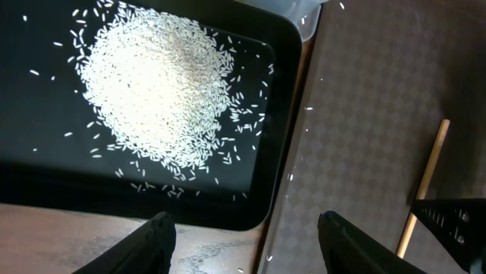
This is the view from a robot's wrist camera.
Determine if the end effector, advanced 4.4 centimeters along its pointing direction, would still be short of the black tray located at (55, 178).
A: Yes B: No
A: Yes
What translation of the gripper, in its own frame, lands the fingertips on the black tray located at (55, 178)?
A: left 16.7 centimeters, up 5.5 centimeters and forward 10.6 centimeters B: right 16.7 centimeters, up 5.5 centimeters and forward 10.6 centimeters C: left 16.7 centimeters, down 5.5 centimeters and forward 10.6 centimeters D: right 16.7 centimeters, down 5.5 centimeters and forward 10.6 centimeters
C: left 16.7 centimeters, down 5.5 centimeters and forward 10.6 centimeters
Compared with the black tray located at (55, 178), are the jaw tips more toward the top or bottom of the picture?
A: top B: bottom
B: bottom
